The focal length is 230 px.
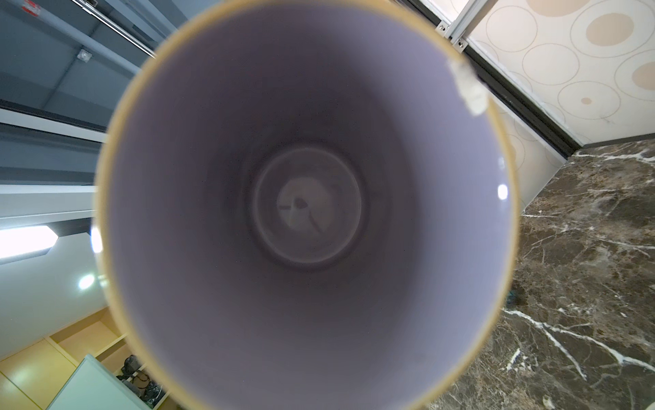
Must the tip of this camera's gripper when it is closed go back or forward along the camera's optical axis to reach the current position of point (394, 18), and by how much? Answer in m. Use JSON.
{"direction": "back", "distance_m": 0.043}

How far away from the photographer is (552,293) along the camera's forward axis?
15.77 inches

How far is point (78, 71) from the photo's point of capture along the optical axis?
172.6 cm

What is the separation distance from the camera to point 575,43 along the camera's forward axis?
0.440 m

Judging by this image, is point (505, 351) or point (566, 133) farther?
point (566, 133)

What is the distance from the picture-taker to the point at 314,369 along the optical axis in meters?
0.061

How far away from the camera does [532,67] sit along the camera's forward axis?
531 mm

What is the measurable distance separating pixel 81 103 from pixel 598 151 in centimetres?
296.9

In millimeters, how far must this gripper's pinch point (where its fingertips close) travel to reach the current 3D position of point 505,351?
483

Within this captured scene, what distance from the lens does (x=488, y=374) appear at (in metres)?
0.401

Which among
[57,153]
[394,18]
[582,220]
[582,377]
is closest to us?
[394,18]

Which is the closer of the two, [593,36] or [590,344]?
[590,344]

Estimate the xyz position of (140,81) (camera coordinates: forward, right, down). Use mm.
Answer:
(46, -37, -23)

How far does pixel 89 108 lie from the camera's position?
1.897 m

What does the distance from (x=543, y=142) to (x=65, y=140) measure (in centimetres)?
293.9

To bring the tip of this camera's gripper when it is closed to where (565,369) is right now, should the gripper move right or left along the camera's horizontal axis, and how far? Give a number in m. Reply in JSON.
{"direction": "right", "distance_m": 0.337}

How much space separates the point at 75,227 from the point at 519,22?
1.203m

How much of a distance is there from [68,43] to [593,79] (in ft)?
8.931

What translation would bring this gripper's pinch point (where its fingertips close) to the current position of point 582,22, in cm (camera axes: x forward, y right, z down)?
(31.4, 45.8, -35.3)

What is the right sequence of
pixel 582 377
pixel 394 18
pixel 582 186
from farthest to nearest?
1. pixel 582 186
2. pixel 582 377
3. pixel 394 18

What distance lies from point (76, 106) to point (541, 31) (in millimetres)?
2807

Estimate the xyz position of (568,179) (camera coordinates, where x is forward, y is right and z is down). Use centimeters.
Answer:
(53.1, 56.2, -5.1)

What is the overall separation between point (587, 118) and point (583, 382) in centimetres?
53.4

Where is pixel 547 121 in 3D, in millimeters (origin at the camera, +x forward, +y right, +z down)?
(596, 576, -199)

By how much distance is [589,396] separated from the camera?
286 mm

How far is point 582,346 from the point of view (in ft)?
1.056

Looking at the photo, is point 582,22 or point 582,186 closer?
point 582,22
